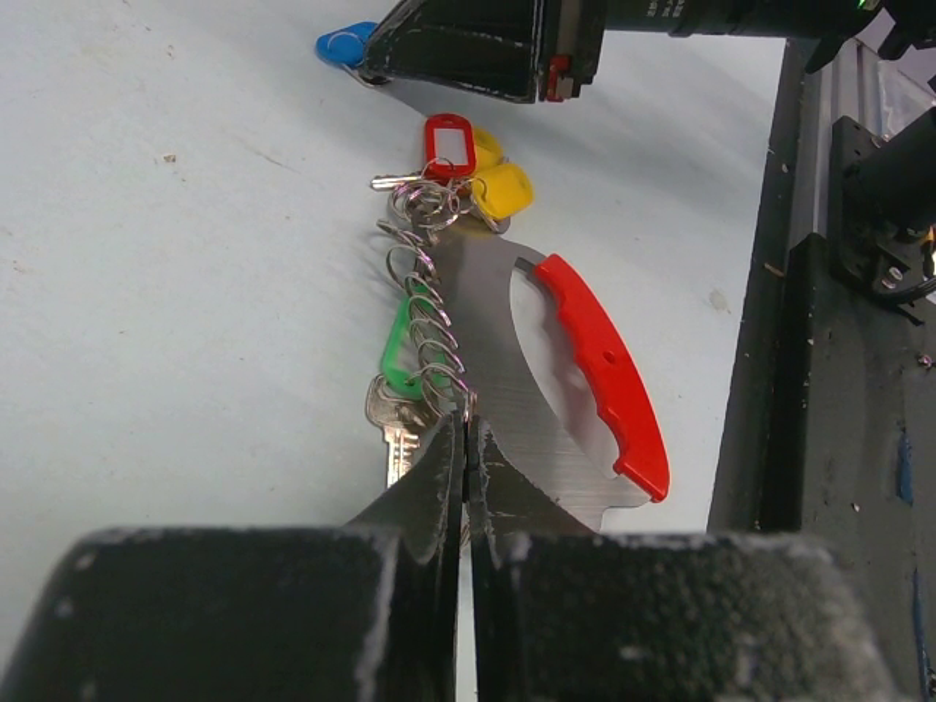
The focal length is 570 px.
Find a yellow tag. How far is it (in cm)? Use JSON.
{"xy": [502, 189], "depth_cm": 25.7}
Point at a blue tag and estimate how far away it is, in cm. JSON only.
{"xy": [340, 47], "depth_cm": 26.7}
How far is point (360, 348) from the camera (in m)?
0.203
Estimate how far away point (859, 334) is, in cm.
32.3
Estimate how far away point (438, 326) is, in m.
0.204
